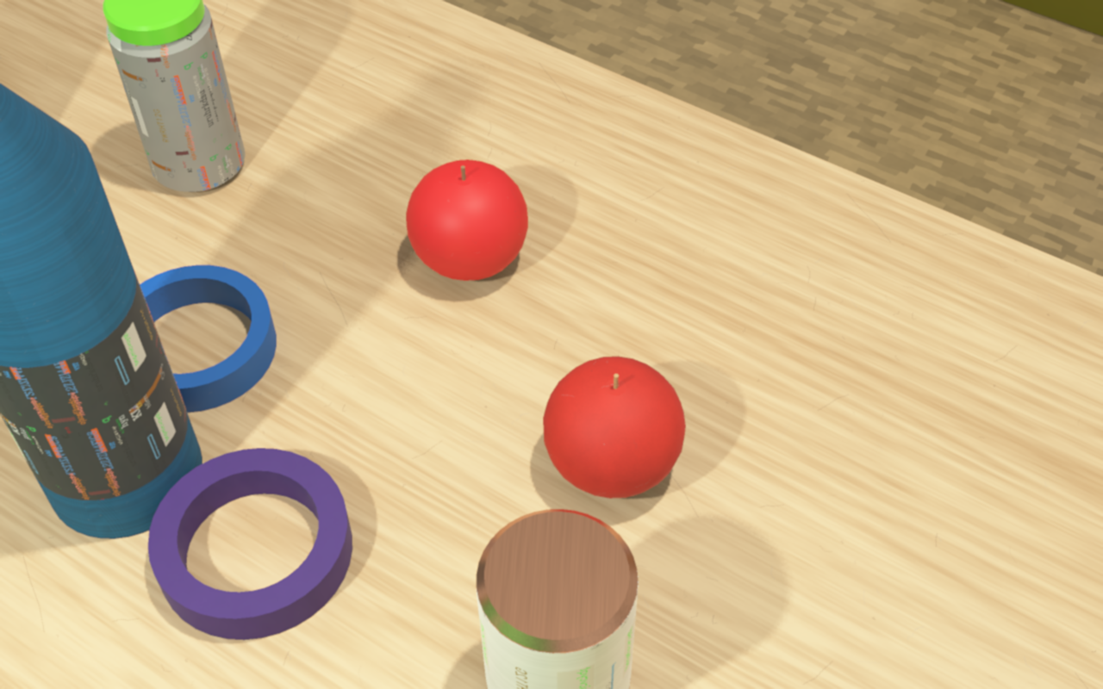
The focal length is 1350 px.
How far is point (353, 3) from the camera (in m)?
1.058
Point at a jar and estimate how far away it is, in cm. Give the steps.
Position in the image: (177, 90)
Edge pixels: (128, 102), (226, 77)
Size in the image = sqrt((226 - 128)**2 + (102 - 77)**2) = 101 px
True size ~ 6.4 cm
Distance = focal length * true size / size in the image = 1350 * 6.4 / 101 = 85.5 cm
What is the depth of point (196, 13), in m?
0.831
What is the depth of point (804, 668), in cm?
69.9
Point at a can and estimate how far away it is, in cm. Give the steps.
Position in the image: (557, 604)
Edge pixels: (477, 598), (636, 598)
Size in the image = 636 - 477 = 159 px
True size ~ 7.1 cm
Distance = focal length * true size / size in the image = 1350 * 7.1 / 159 = 60.3 cm
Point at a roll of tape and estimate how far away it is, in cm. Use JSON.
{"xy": [225, 292], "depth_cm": 84.9}
